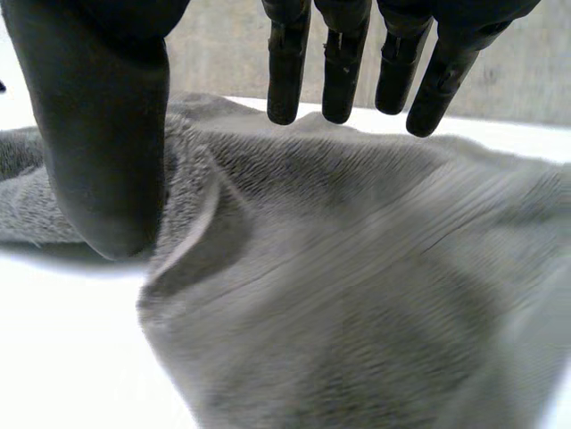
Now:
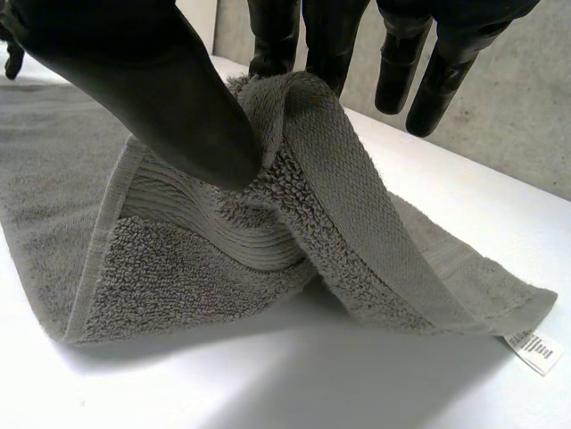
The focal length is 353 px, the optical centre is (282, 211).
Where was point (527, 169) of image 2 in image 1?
out of view
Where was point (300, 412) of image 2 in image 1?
out of view
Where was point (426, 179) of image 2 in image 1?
[509, 147]
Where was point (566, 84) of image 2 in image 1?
out of view
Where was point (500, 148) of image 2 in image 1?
[543, 100]
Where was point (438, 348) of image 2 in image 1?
out of view
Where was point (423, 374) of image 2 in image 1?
out of view
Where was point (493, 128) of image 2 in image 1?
[529, 79]
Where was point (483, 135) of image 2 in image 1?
[517, 91]
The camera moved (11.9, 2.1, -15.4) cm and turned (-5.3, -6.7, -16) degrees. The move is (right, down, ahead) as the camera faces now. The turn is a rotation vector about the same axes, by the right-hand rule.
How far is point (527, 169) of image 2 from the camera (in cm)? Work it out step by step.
Same point in image 1: out of view, so can't triangulate
Depth ≈ 63.0 cm
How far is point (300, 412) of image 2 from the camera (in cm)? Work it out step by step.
Same point in image 1: out of view, so can't triangulate
Depth ≈ 18.3 cm
